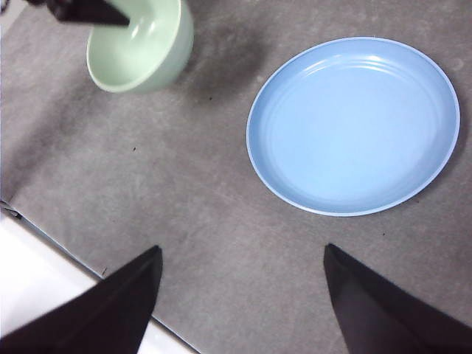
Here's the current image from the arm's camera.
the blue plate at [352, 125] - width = 20 centimetres.
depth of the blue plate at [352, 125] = 35 centimetres.
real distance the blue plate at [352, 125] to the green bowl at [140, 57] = 26 centimetres.
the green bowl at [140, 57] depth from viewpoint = 40 centimetres.
